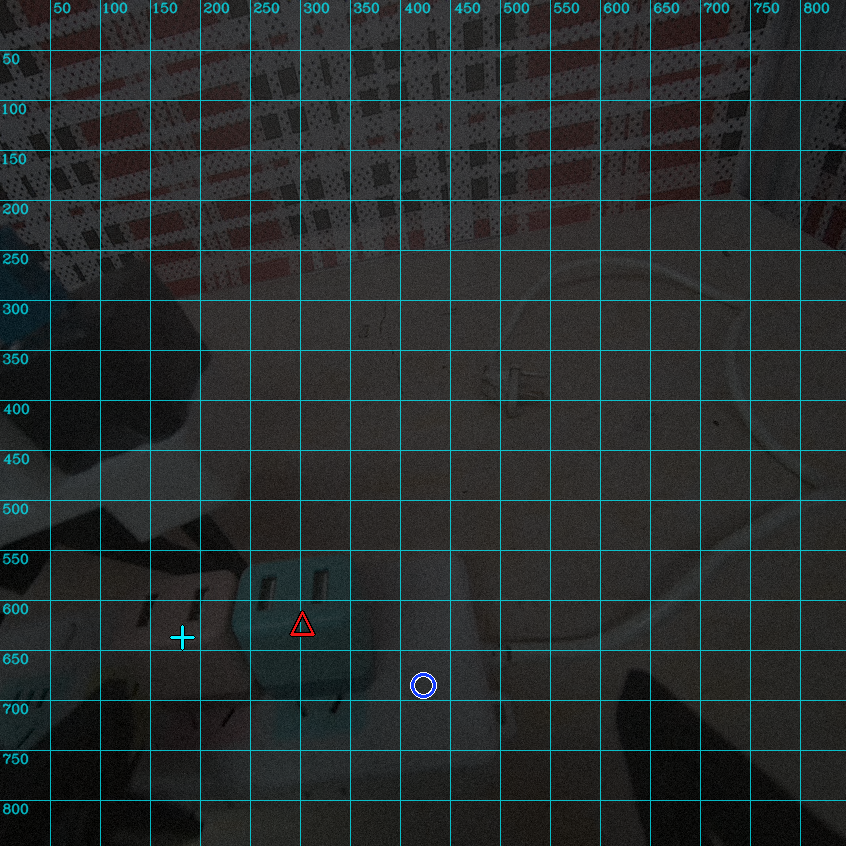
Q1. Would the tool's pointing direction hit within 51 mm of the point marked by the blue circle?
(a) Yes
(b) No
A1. b

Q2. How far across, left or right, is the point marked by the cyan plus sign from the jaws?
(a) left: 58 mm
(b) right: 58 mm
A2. a

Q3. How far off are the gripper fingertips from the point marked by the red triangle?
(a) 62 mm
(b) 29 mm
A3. a

